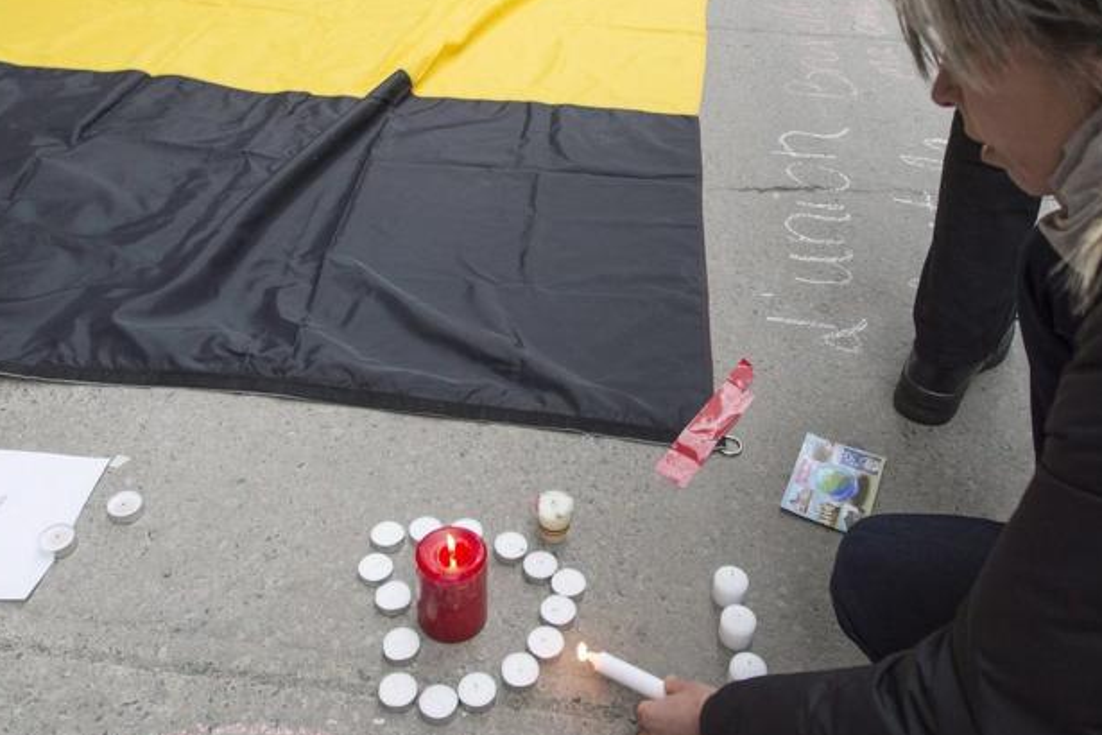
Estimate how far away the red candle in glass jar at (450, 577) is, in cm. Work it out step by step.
Edge pixels: (450, 525), (450, 644)
Physical size ~ 15.6 cm
Size in pixels = 644 - 525 = 119 px
Focal length ~ 930 px
Distance = focal length * physical size / size in pixels = 930 * 15.6 / 119 = 121.9 cm
